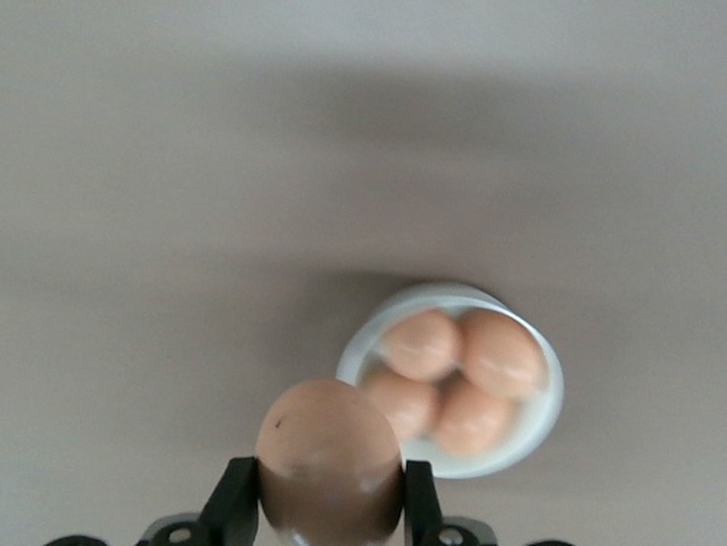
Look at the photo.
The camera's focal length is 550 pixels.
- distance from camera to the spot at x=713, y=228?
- Looks like 30.6 cm.
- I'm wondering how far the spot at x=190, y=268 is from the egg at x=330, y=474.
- 21.9 cm
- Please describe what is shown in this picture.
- A gripper holds a brown egg above a pale surface, on which a white bowl containing more brown eggs appears out of focus.
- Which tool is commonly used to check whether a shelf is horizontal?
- A spirit level
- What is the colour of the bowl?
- White
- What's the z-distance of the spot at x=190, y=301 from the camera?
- The camera is 34.2 cm from the spot at x=190, y=301.
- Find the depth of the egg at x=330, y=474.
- Its depth is about 14.4 cm.
